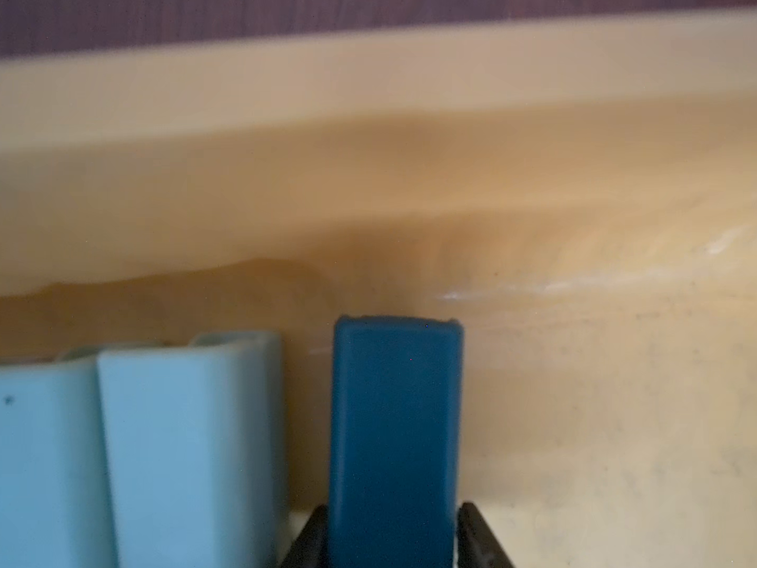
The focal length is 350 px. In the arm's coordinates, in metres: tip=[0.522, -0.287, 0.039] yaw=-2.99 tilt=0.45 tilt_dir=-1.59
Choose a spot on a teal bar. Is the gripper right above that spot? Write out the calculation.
Teal bar: at (395, 416)
Going straight down, the gripper lands at: (401, 508)
Error right in the image: about -0.003 m
Error up in the image: about 0.029 m
Image right, in the arm's axes = (cos(yaw), sin(yaw)) = (cos(-2.99), sin(-2.99)) = (-0.989, -0.151)
Image up, in the arm's axes = (-sin(yaw), cos(yaw)) = (0.151, -0.989)
Move = error right * image right + error up * image up = -0.003 * (-0.989, -0.151) + 0.029 * (0.151, -0.989) = (0.007, -0.028) m
Target = tip + move = (0.522, -0.287) + (0.007, -0.028) = (0.529, -0.315) m
Length of the move = sqrt(0.007^2 + (-0.028)^2) = 0.029 m
Lined up (within 0.02 m)? 0.029 >= 0.02, so no
